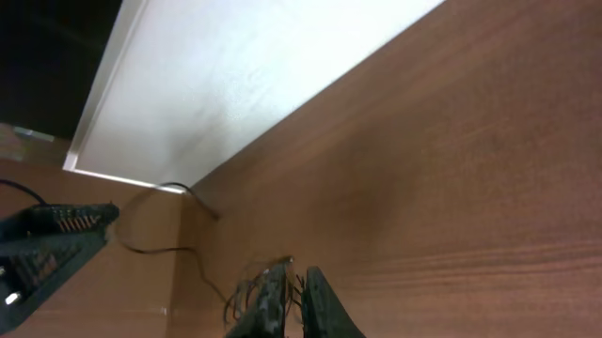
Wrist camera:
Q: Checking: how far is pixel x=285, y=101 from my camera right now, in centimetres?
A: 72.1 cm.
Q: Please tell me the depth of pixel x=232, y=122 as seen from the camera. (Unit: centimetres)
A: 78.7 cm.
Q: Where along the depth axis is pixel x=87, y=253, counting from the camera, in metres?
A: 0.242 m.
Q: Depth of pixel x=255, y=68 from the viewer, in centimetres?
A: 61.8 cm.
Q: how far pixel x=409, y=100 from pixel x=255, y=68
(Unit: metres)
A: 0.309 m.
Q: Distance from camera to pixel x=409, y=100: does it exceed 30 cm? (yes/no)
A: Yes.
